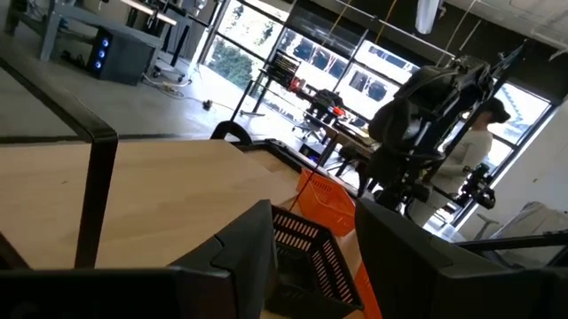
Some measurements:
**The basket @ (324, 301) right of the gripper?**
Yes

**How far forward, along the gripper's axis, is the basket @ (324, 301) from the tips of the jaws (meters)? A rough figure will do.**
Approximately 0.15 meters

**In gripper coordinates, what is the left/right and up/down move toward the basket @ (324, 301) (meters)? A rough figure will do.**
Right 0.03 meters, down 0.20 meters

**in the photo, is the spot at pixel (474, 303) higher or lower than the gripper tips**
Lower

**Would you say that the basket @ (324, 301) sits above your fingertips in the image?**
No

